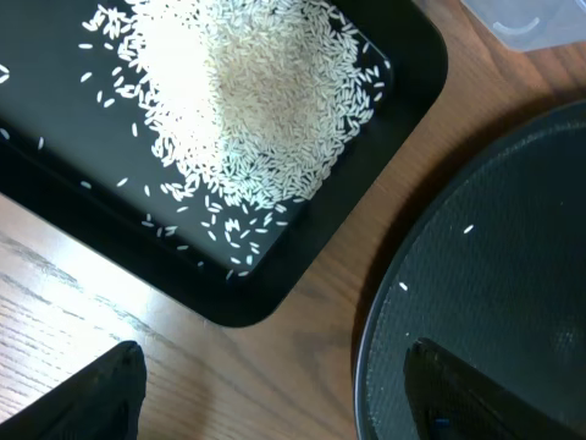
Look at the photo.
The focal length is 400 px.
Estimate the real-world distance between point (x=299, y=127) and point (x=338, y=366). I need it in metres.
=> 0.165 metres
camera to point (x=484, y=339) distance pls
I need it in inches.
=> 11.7 inches
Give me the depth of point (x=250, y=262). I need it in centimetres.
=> 24.5 centimetres
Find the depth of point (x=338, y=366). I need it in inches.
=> 11.0 inches
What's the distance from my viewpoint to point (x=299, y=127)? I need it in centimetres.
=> 23.4 centimetres
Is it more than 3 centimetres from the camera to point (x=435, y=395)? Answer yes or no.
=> yes
